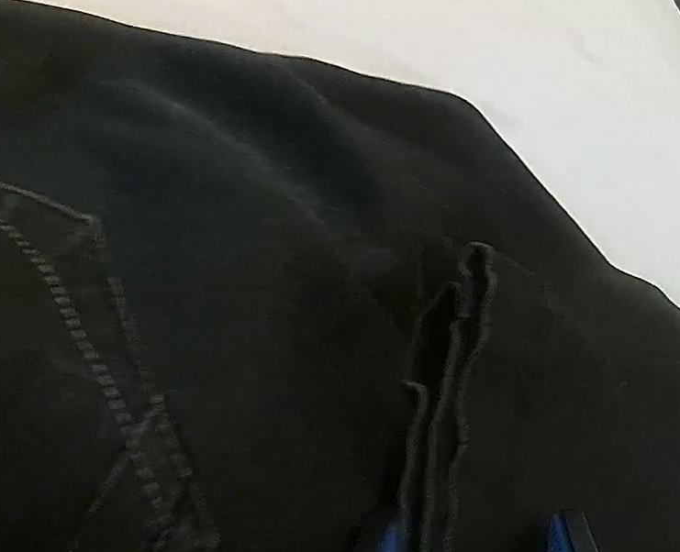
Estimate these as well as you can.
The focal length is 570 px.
What is the distance between the point at (401, 416) and the point at (188, 315), measured point to point?
Options: 5 centimetres | 2 centimetres
-> 5 centimetres
What is the distance between the point at (397, 473) and the point at (119, 82), measured point to point?
Options: 6 centimetres | 23 centimetres | 12 centimetres
-> 12 centimetres
What is the distance between the point at (521, 32) and the point at (14, 355), measured point to point?
Options: 30 centimetres | 56 centimetres
-> 30 centimetres
I'm trying to figure out how much farther back the point at (119, 82) is than the point at (14, 355). Any idea?
Options: 5 centimetres | 7 centimetres
-> 5 centimetres
Need the camera-distance difference: the point at (521, 32) minus the point at (215, 350).
Options: 37 centimetres | 18 centimetres
-> 18 centimetres
